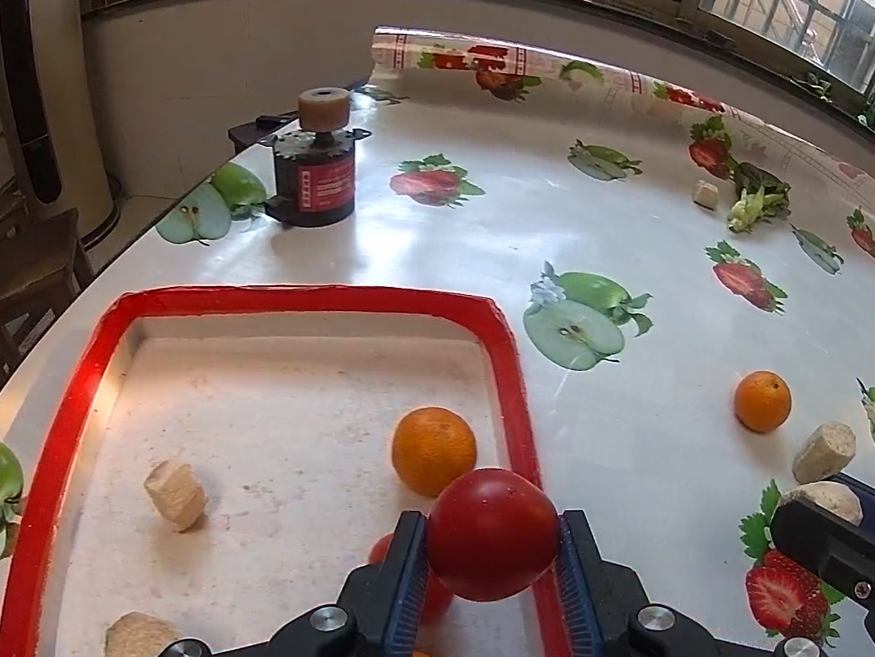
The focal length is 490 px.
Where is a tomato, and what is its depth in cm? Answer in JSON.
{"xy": [490, 528], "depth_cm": 10.8}
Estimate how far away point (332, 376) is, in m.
0.228
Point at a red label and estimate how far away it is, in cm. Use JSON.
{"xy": [326, 185], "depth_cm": 28.7}
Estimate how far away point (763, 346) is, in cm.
30.9
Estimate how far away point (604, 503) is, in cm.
21.5
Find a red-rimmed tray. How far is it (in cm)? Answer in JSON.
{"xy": [69, 427], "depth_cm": 15.6}
